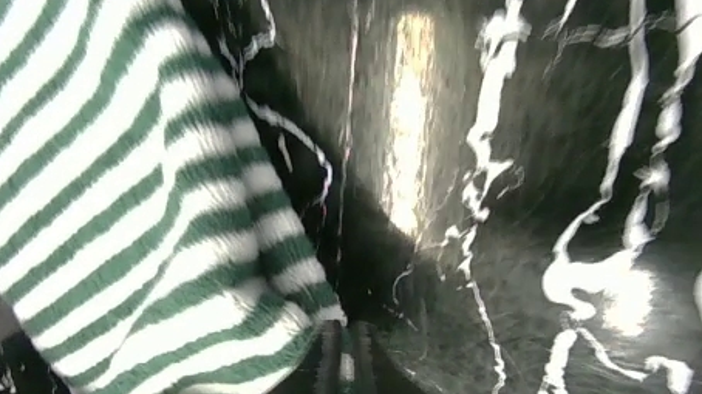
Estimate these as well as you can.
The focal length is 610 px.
[INFO] required lateral move for the striped cloth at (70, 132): left
[INFO] lens-to-striped cloth distance: 21.1 cm
